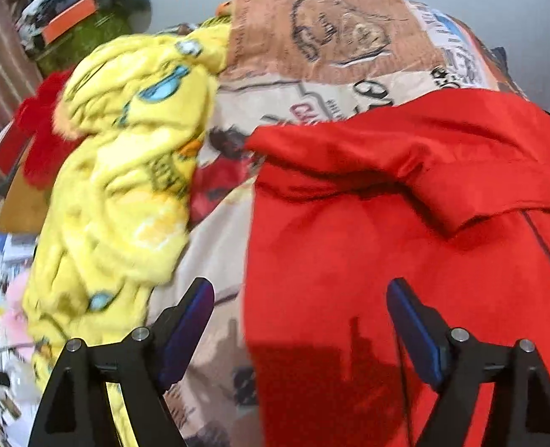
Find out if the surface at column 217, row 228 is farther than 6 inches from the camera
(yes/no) Yes
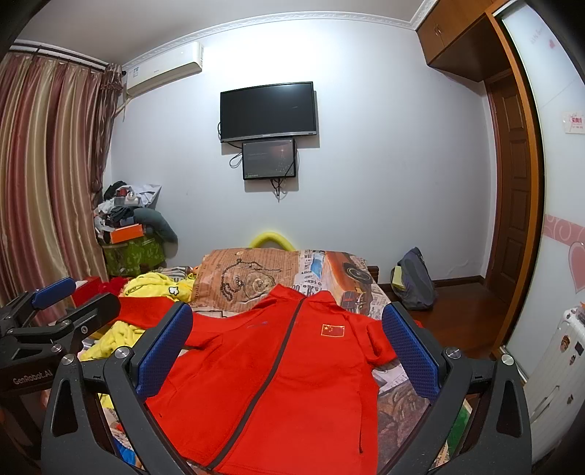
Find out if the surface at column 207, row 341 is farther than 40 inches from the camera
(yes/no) No
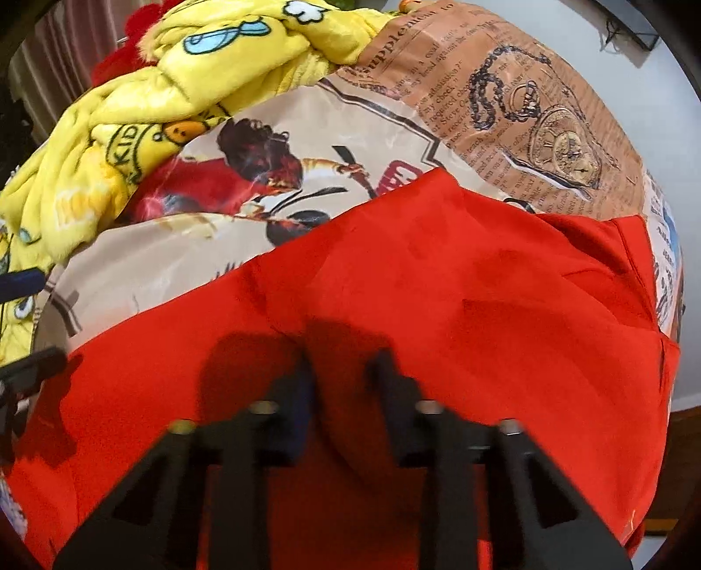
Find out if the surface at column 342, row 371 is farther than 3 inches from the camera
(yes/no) Yes
